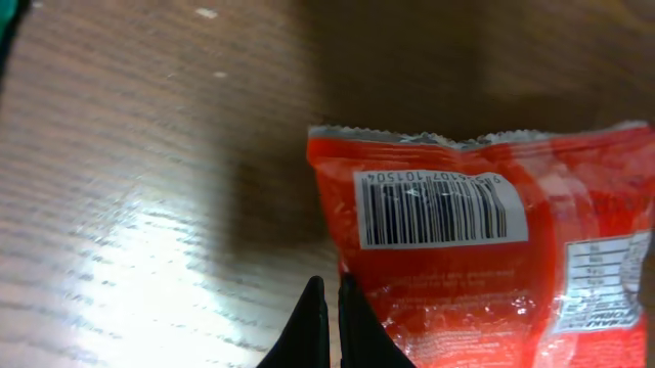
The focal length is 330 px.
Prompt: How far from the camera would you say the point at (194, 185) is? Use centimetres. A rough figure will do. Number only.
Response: 11

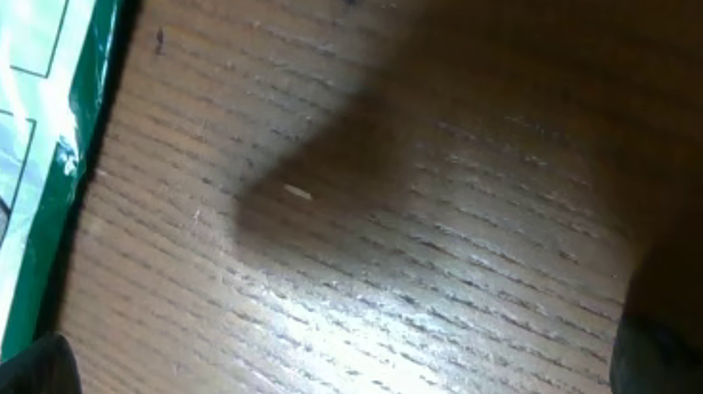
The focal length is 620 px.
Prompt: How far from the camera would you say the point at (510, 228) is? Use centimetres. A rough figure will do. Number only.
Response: 10

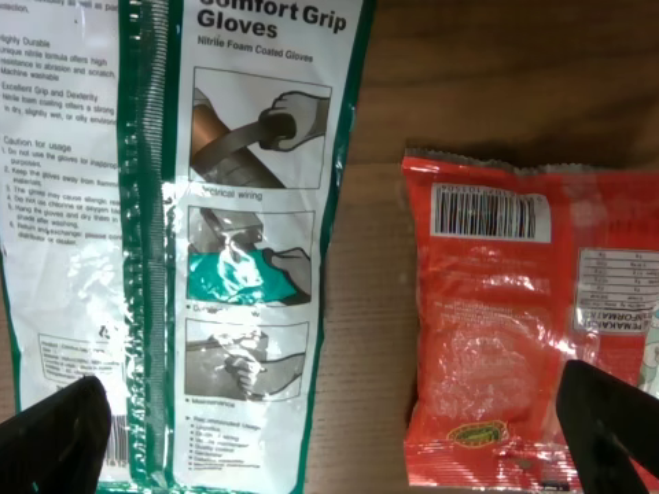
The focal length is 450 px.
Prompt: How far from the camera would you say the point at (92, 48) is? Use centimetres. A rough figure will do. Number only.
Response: 14

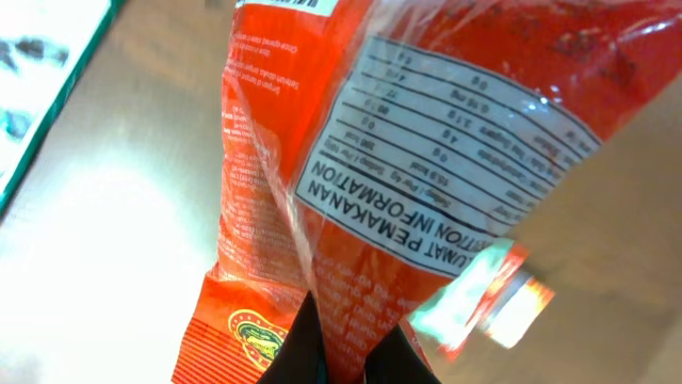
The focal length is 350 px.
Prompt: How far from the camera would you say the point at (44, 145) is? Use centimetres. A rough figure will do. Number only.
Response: 28

